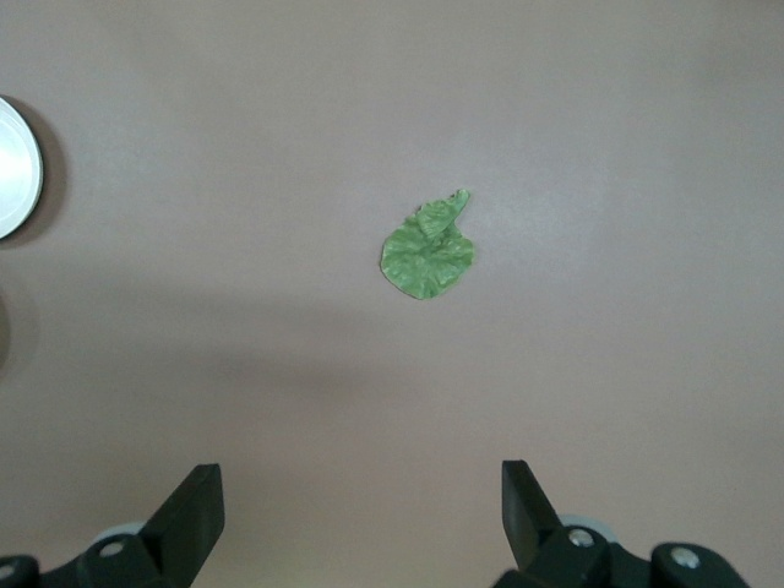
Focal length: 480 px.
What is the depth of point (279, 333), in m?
0.616
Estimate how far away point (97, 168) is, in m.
0.603
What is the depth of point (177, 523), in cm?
11.8
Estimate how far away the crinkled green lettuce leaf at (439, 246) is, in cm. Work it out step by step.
Physical size ≈ 9.8 cm
Edge pixels: (409, 216), (463, 271)
Apparent size = √((463 − 409)² + (271 − 216)²) = 77 px
Distance from the camera = focal length × physical size ÷ apparent size = 480 × 9.8 ÷ 77 = 61.1 cm
